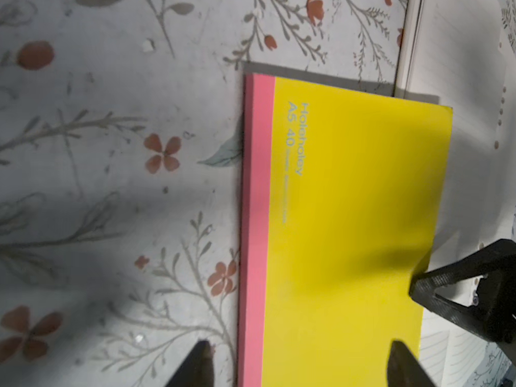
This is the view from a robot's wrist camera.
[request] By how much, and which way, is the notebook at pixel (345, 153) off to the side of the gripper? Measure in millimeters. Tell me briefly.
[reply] Roughly 21 millimetres right.
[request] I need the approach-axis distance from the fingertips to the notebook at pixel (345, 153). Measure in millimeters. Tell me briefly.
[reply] Something like 82 millimetres.
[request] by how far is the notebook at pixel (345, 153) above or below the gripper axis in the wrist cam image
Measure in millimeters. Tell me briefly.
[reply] 20 millimetres up in the tool frame.
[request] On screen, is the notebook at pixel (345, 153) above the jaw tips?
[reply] Yes.
